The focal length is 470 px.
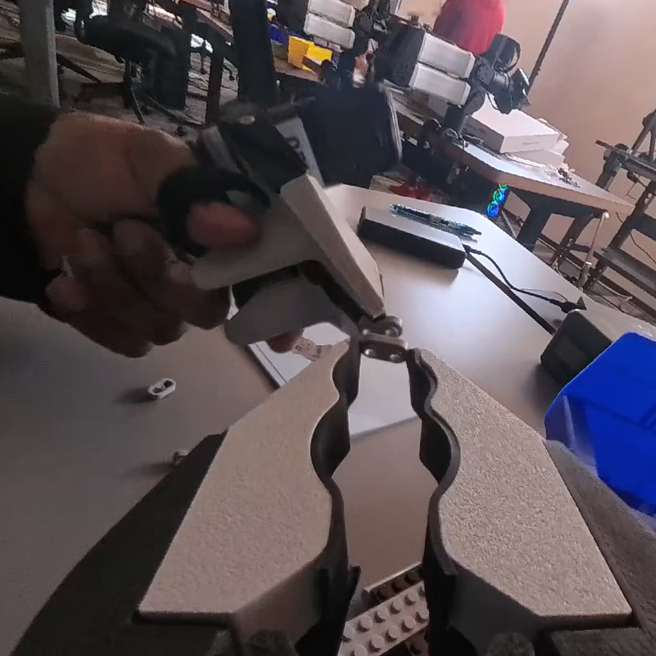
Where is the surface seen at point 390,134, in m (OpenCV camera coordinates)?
(0.038, -0.106, 0.281)

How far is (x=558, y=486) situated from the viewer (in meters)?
0.077

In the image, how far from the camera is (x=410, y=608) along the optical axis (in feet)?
0.570

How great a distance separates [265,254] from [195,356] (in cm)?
13.8

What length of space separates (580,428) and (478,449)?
206mm

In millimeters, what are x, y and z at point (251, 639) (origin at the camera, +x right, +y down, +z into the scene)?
(-10, 40, 57)

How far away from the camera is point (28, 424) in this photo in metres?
0.231

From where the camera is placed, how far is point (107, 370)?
0.898 feet

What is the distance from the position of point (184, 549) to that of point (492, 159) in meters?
1.489

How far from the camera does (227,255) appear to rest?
19.4cm

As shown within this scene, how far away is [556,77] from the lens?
14.146ft

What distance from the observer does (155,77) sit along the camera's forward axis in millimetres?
4062

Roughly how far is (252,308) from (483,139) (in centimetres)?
159.0

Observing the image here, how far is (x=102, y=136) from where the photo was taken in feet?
0.764

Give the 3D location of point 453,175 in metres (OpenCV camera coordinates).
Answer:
(0.367, -0.417, 1.356)

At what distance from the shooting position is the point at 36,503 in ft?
0.651
